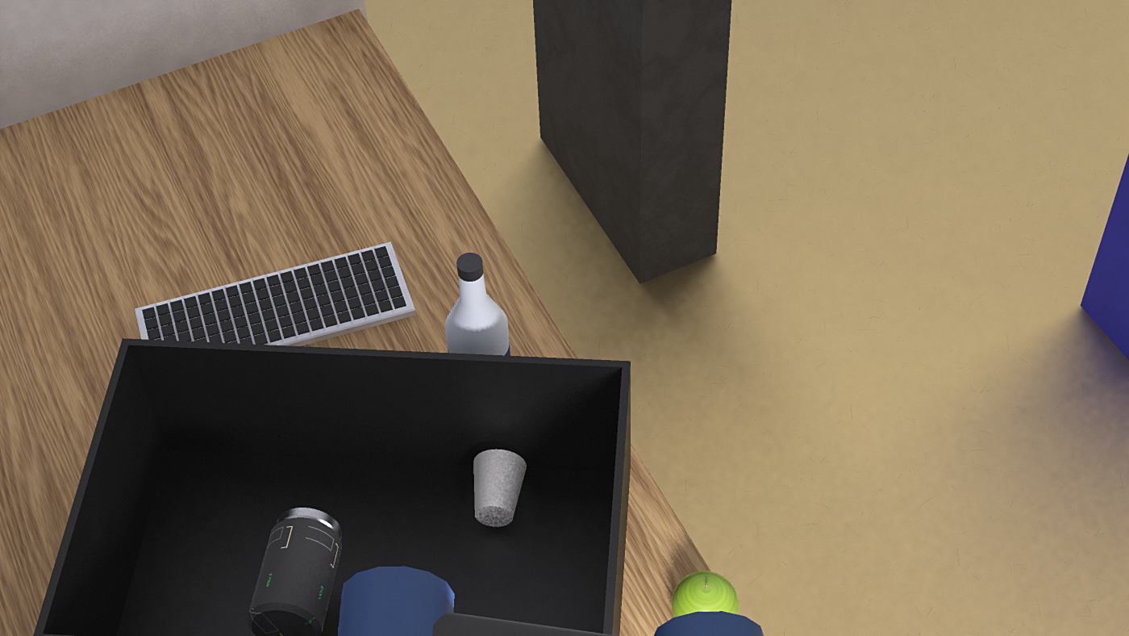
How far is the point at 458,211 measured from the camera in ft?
8.084

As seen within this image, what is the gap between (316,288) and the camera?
7.744 ft

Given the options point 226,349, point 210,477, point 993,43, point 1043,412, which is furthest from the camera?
point 993,43

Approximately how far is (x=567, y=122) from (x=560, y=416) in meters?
1.418

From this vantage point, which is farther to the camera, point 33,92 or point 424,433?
point 33,92

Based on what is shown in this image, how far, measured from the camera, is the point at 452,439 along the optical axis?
7.049 ft

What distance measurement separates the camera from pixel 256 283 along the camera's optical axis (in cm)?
236.9

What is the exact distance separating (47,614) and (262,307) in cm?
62.5

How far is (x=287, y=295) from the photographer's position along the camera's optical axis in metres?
2.354

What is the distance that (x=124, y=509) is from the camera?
2.060 metres

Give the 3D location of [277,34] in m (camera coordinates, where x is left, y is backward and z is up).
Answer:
(0.445, -2.704, 0.440)

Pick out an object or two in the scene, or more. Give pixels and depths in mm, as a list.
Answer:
- cup [497,486]: 2098 mm
- keyboard [289,303]: 2349 mm

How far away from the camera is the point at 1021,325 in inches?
129.31

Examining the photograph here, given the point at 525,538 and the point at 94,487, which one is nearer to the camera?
the point at 94,487

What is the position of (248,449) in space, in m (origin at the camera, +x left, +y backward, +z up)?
(0.399, -2.202, -0.167)

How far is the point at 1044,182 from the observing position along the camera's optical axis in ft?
11.526

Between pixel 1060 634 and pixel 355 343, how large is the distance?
1.323 meters

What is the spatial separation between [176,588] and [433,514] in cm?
32.0
